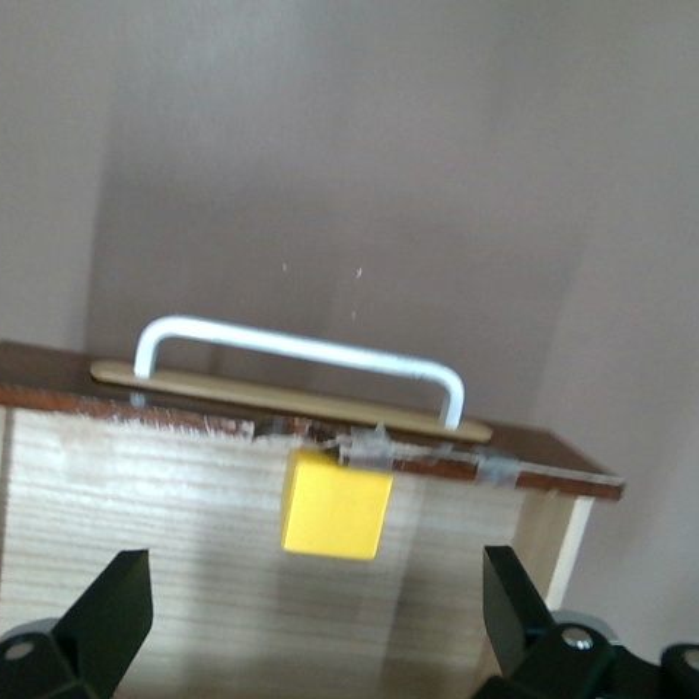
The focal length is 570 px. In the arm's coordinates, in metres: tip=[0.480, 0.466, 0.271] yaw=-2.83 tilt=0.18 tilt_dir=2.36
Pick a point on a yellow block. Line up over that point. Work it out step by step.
Yellow block: pixel (332, 513)
Where the gripper would land: (310, 417)
Gap right in the picture ≈ 0.008 m
Gap up in the picture ≈ -0.047 m
Picture right, in the arm's axes = (cos(yaw), sin(yaw)) = (cos(-2.83), sin(-2.83)) = (-0.952, -0.307)
Picture up, in the arm's axes = (-sin(yaw), cos(yaw)) = (0.307, -0.952)
Move = gap right × picture right + gap up × picture up = 0.008 × (-0.952, -0.307) + (-0.047) × (0.307, -0.952) = (-0.022, 0.042) m
Target = tip + move = (0.480, 0.466) + (-0.022, 0.042) = (0.458, 0.508) m
Length of the move = √((-0.022)² + 0.042²) = 0.047 m
Lined up before the move (within 0.02 m)? 0.047 ≥ 0.02, so no
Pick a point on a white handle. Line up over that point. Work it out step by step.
White handle: pixel (171, 326)
Where the gripper would land: (310, 417)
Gap right in the picture ≈ -0.064 m
Gap up in the picture ≈ 0.042 m
Picture right, in the arm's axes = (cos(yaw), sin(yaw)) = (cos(-2.83), sin(-2.83)) = (-0.952, -0.307)
Picture up, in the arm's axes = (-sin(yaw), cos(yaw)) = (0.307, -0.952)
Move = gap right × picture right + gap up × picture up = -0.064 × (-0.952, -0.307) + 0.042 × (0.307, -0.952) = (0.074, -0.020) m
Target = tip + move = (0.480, 0.466) + (0.074, -0.020) = (0.554, 0.446) m
Length of the move = √(0.074² + (-0.020)²) = 0.077 m
Lined up before the move (within 0.02 m)? 0.077 ≥ 0.02, so no
